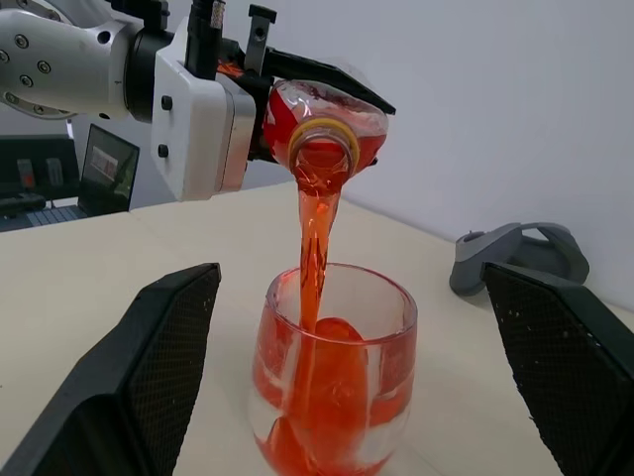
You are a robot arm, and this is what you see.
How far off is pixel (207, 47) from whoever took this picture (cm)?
It's about 15.1 cm away.
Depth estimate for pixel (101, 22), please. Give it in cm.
19.6 cm or so.
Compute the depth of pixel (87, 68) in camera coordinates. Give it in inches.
The depth is 7.5 in.
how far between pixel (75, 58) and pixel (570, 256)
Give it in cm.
They're about 56.2 cm apart.
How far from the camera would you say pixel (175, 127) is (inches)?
I'd say 6.2 in.
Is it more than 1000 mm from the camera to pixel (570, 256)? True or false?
false
